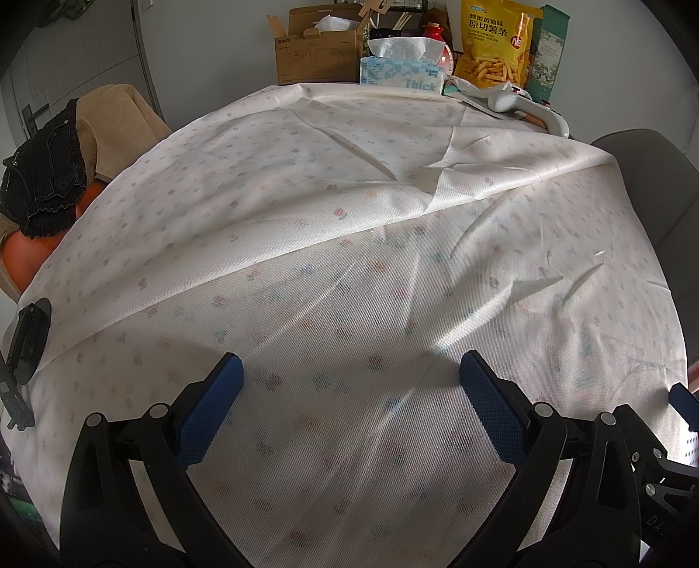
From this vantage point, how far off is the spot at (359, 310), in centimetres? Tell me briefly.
I'd say 13.1cm.
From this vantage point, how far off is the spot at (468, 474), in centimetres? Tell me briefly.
I'd say 8.3cm.
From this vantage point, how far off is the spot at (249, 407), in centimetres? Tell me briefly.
I'd say 10.3cm.
